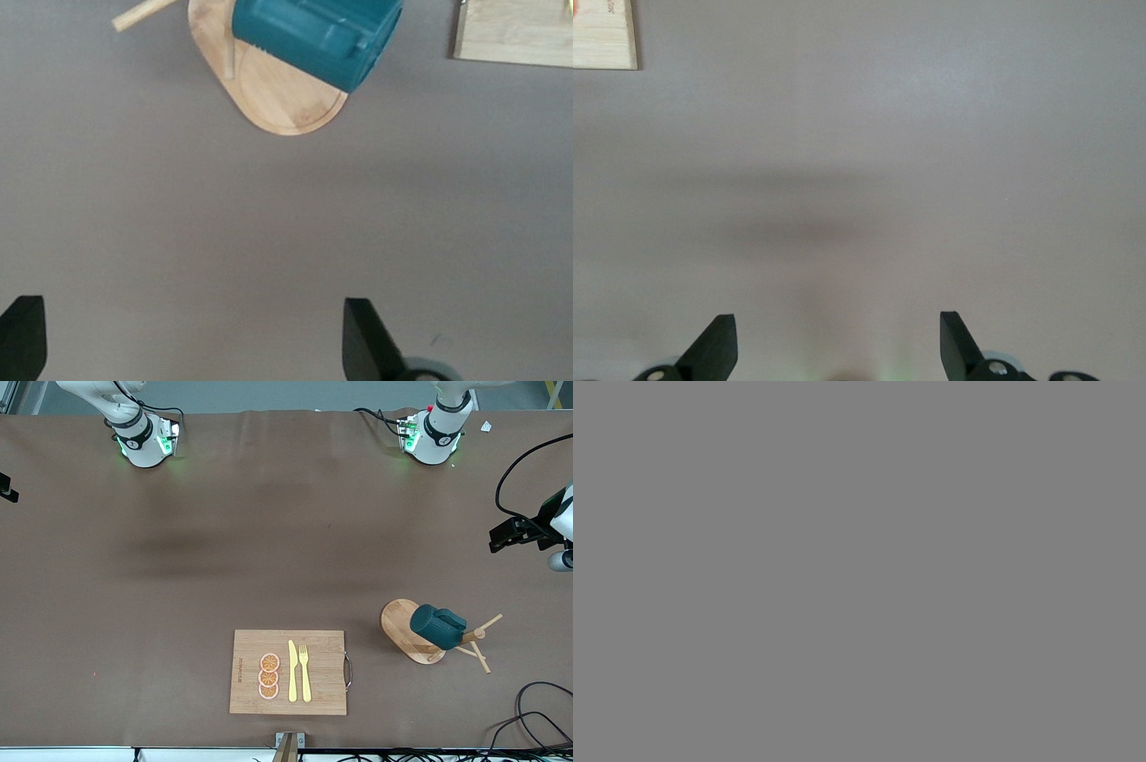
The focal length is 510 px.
Approach-axis distance from fingertips to the cup at 316,13, please. Tell me briefly.
Answer: Around 17.0 cm forward.
Is the rack at 281,91 less than 20 cm away from the gripper tips or not?
Answer: Nope
The cup at 316,13 sideways from the fingers: how far? Answer in a sentence.
Answer: It comes to 6.8 cm right.
Determine the vertical component, in the gripper camera image, of the cup at 316,13's offset from the gripper's pointing line. Tell me briefly.
Answer: A correction of 12.6 cm up.
